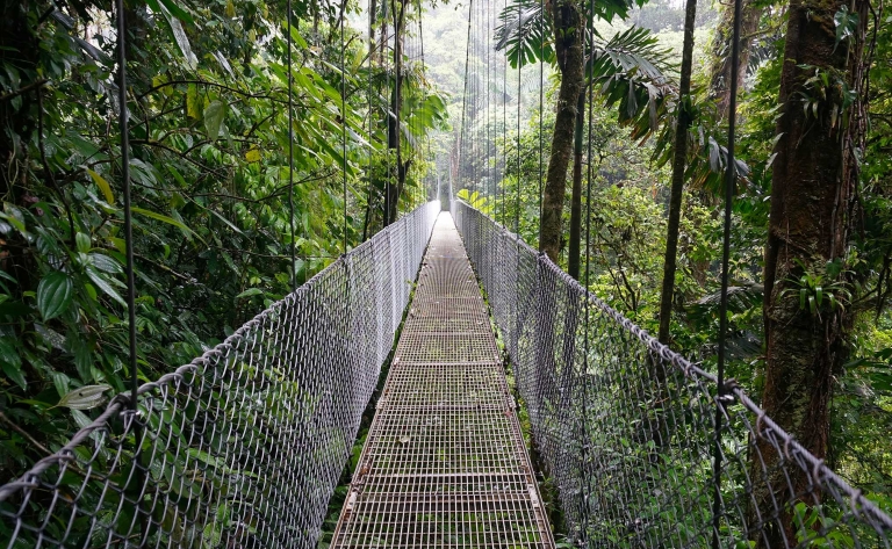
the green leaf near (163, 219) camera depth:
216.1 centimetres
